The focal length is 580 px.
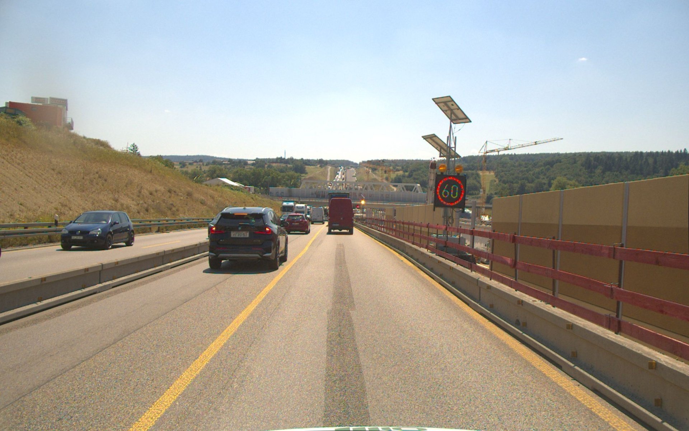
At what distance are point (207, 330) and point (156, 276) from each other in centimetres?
670

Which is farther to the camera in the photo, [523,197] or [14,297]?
[523,197]

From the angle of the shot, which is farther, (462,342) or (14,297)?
(14,297)

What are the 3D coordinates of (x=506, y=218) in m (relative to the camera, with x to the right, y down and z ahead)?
(7.94, 0.32, 29.41)

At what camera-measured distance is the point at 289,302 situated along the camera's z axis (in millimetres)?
9805

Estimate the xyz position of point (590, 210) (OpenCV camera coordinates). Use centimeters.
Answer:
(814, -5, 1964)

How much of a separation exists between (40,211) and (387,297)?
30.6 metres

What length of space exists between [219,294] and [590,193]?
14.1 meters

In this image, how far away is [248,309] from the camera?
9.02 meters

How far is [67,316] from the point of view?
8.26m

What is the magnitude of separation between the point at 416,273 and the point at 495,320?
256 inches

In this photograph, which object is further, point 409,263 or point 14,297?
point 409,263

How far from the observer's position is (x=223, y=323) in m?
7.83

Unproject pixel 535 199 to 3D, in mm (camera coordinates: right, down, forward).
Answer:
(8055, -512, 25154)

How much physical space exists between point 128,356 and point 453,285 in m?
7.09

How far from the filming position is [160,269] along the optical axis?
567 inches

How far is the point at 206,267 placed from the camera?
51.7ft

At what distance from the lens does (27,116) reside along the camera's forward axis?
76624mm

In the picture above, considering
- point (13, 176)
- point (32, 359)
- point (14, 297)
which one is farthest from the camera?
point (13, 176)

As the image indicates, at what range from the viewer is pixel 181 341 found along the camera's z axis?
22.0 feet

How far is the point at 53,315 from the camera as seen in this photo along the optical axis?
8.43 metres

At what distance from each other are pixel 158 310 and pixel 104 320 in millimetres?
1036

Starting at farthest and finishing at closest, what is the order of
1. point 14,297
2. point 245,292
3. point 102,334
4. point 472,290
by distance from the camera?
point 245,292
point 472,290
point 14,297
point 102,334
